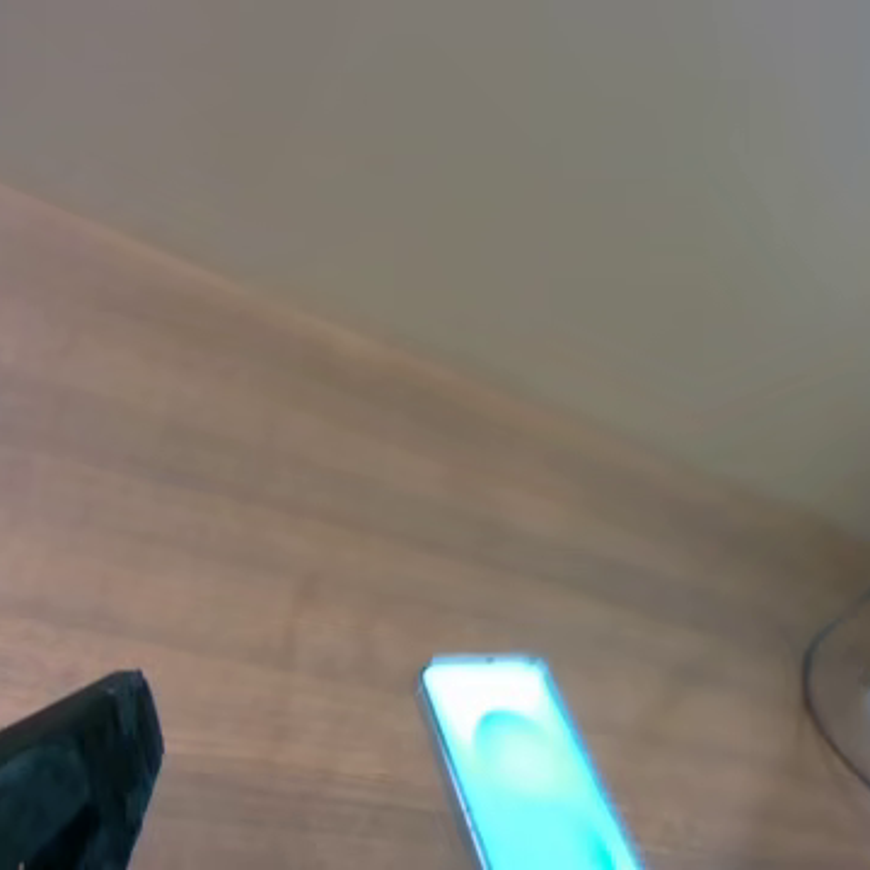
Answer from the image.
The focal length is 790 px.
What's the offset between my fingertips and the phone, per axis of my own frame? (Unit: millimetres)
5 millimetres to the left, 205 millimetres down and 150 millimetres forward
